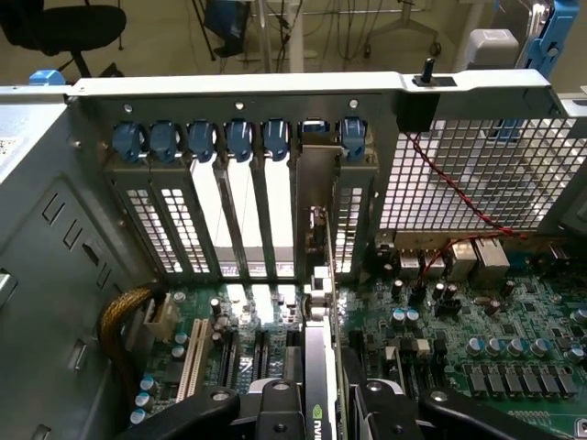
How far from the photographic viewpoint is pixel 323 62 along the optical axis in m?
2.470

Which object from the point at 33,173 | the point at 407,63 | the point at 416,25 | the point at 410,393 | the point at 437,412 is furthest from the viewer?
the point at 416,25

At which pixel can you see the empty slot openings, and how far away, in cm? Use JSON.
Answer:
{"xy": [245, 203], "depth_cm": 34.1}

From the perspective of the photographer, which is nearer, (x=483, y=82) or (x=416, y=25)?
(x=483, y=82)

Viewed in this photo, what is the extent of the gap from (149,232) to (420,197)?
0.175m

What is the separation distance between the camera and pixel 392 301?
259 millimetres

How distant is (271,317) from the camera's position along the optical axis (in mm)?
253

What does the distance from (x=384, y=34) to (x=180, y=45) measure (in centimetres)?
158.9

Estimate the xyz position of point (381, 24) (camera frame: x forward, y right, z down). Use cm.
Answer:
(281.4, 69.4, -157.4)

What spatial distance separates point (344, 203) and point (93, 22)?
223.2 cm

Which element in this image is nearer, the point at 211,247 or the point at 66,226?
the point at 66,226

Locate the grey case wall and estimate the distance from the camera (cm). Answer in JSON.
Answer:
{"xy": [56, 237], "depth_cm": 16.3}

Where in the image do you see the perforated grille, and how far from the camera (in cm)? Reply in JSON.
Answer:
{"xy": [477, 174], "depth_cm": 21.7}

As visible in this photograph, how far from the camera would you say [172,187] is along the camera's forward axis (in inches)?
7.98

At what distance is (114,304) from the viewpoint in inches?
7.29

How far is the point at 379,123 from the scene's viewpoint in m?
0.191

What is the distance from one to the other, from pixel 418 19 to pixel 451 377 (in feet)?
10.075

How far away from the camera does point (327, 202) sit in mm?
211

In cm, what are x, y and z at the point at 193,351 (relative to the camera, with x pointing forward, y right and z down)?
(22.4, -6.2, 7.9)

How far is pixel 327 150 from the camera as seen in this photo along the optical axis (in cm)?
18.9
